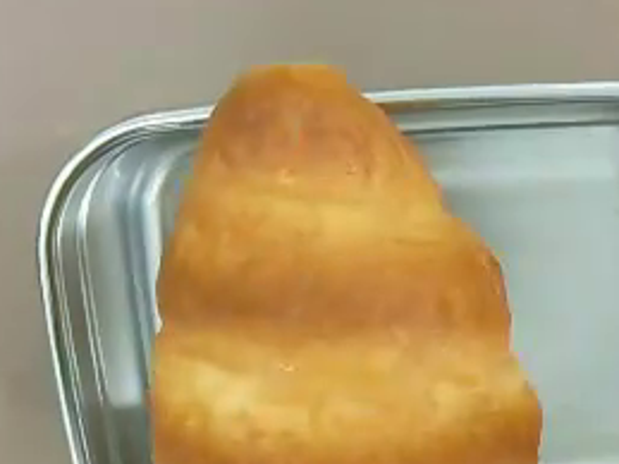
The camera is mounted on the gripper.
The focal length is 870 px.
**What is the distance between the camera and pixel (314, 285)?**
3.9 inches

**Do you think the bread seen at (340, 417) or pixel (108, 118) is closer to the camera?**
the bread seen at (340, 417)

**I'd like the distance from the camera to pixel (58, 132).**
8.9 inches

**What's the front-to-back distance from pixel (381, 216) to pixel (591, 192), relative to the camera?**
4.6 inches

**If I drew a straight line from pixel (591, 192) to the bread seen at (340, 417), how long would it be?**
5.8 inches

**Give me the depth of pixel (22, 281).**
9.3 inches

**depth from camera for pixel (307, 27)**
8.6 inches

